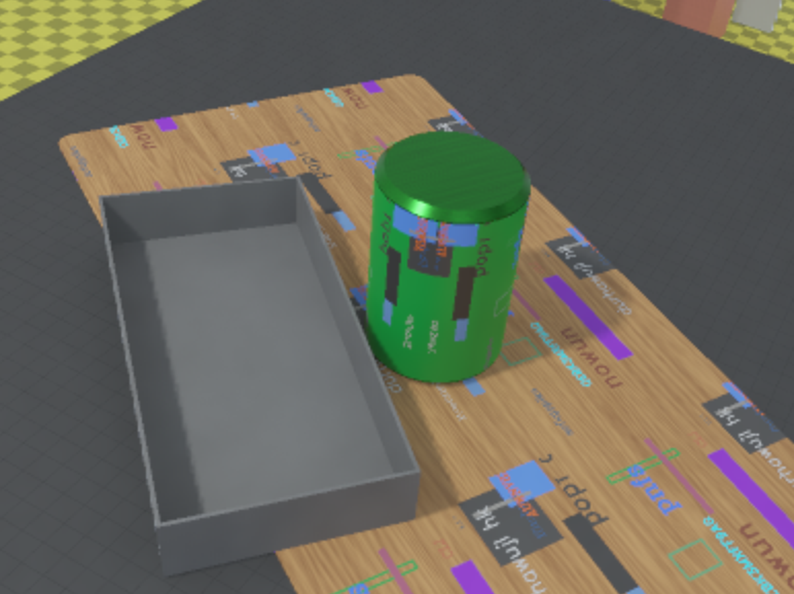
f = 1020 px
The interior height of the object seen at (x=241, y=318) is 0.032 metres.
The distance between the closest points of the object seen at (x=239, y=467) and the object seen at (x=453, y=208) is 0.009 metres.
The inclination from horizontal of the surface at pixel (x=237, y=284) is 0°.
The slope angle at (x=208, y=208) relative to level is 90°.
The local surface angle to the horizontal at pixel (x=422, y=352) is 90°.
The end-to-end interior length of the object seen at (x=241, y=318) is 0.223 metres.
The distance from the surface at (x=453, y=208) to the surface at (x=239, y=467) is 0.154 metres.
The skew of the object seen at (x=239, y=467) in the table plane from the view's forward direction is 20°.
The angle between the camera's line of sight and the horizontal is 41°.
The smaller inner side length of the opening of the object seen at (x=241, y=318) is 0.106 metres.
